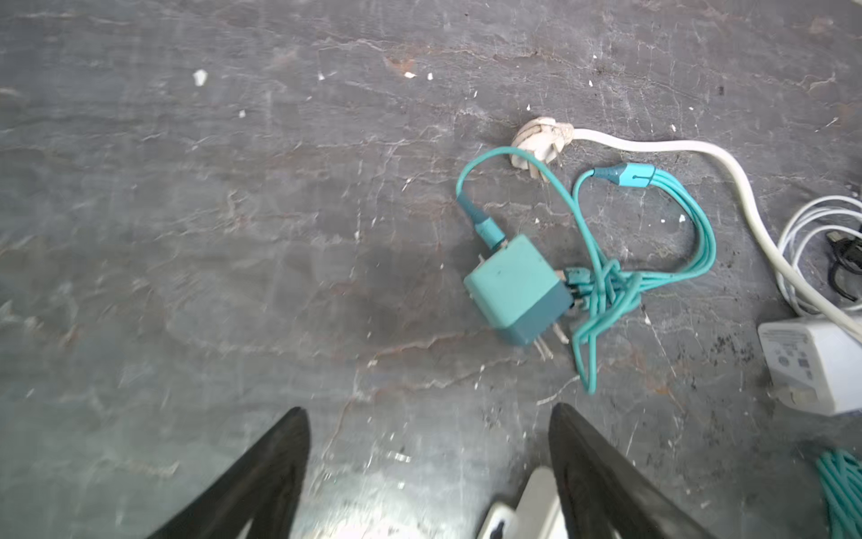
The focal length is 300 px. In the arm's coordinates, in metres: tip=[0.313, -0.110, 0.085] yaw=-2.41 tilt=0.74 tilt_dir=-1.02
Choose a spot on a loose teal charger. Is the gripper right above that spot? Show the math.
Loose teal charger: at (513, 294)
Spot straight below the gripper: (407, 391)
Gap right in the image ≈ 0.053 m
Gap up in the image ≈ 0.046 m
Image right, in the arm's axes = (cos(yaw), sin(yaw)) = (cos(-2.41), sin(-2.41)) = (-0.744, -0.668)
Image up, in the arm's axes = (-sin(yaw), cos(yaw)) = (0.668, -0.744)
Move = gap right · image right + gap up · image up = 0.053 · (-0.744, -0.668) + 0.046 · (0.668, -0.744) = (-0.009, -0.070) m
Target = tip + move = (0.313, -0.110) + (-0.009, -0.070) = (0.304, -0.180) m
Distance to move = √((-0.009)² + (-0.070)²) = 0.071 m
Lined up (within 0.02 m)? 0.071 ≥ 0.02, so no
